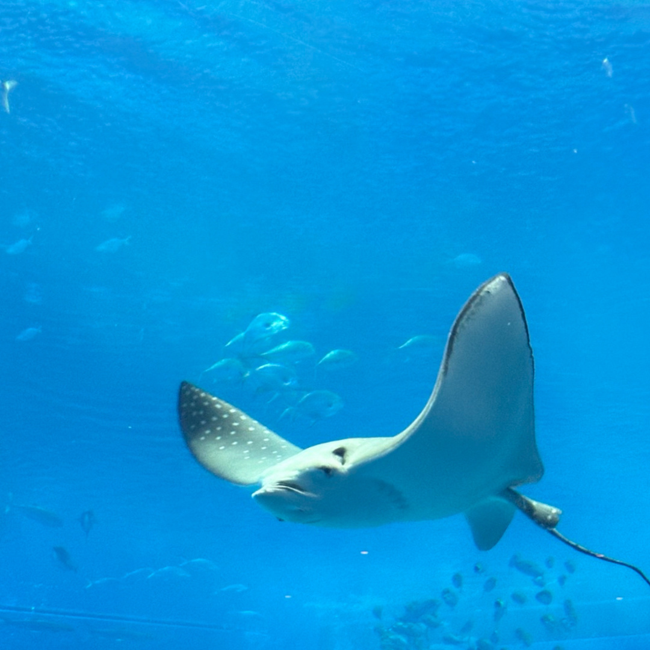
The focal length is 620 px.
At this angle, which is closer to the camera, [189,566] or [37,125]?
[37,125]

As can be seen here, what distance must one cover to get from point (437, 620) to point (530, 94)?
12.7 metres

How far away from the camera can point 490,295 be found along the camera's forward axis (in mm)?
2400

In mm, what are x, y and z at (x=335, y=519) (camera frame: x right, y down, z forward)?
(53, 983, 3154)

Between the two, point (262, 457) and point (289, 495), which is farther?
point (262, 457)

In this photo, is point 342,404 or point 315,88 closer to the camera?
point 315,88

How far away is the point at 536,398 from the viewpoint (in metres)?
14.2

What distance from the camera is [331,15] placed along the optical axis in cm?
736

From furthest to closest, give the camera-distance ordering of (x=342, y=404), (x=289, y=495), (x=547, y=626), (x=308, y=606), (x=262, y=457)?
(x=308, y=606) > (x=547, y=626) > (x=342, y=404) > (x=262, y=457) > (x=289, y=495)

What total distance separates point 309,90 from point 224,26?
1.33m

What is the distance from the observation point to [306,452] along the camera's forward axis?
10.5 feet

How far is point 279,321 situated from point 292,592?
1307 inches

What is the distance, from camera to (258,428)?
13.4 ft

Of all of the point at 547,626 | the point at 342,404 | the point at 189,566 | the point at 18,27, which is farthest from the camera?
the point at 189,566

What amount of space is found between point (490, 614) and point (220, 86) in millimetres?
30824

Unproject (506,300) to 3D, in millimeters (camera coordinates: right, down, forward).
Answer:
(700, -96, 2412)

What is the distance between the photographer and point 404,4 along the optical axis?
725 cm

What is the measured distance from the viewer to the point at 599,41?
759cm

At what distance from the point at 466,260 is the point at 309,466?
7967 millimetres

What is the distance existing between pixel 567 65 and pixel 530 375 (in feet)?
21.6

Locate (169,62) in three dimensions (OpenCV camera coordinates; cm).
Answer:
(-196, -331, 787)

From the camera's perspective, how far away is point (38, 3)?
719 centimetres

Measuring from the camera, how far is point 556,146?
8.75m
